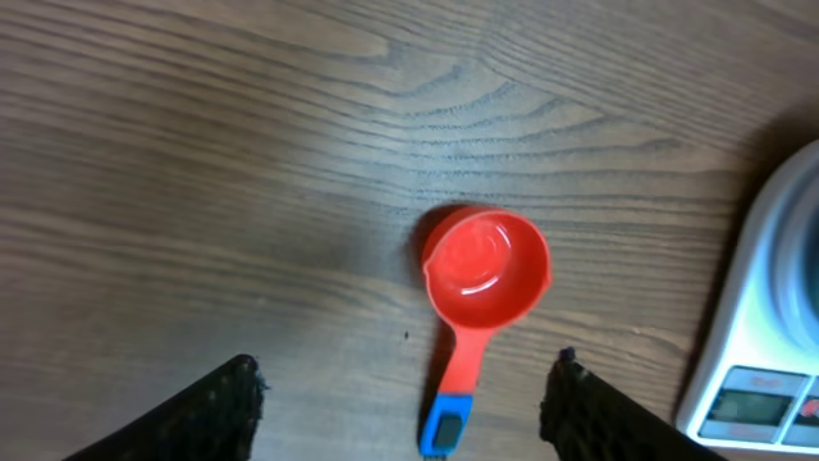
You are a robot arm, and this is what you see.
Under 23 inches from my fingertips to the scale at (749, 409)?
yes
